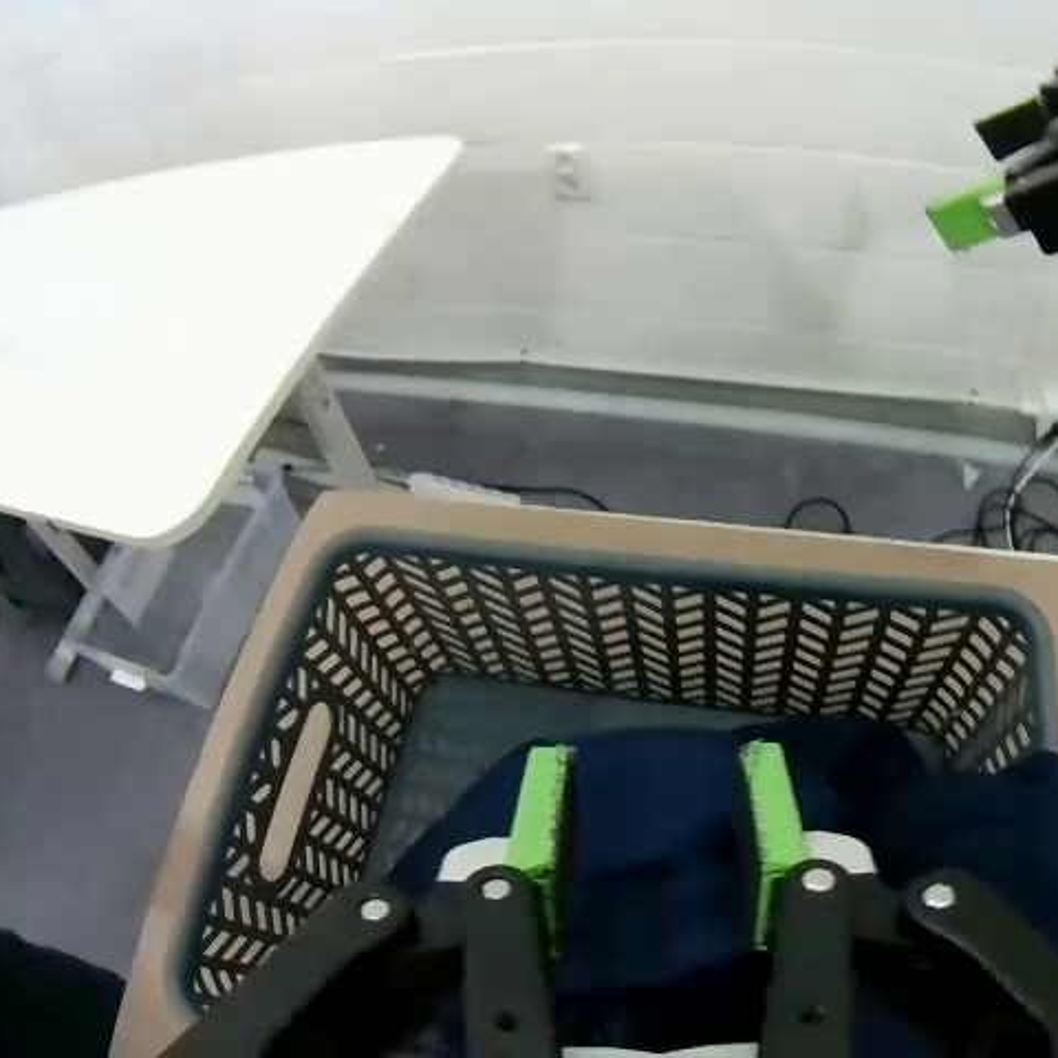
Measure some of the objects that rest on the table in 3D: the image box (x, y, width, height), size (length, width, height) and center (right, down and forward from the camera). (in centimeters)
gray plastic basket: [179, 533, 879, 479], [34.0, 17.6, 12.3], [2.7, 9.0, 33.6] cm

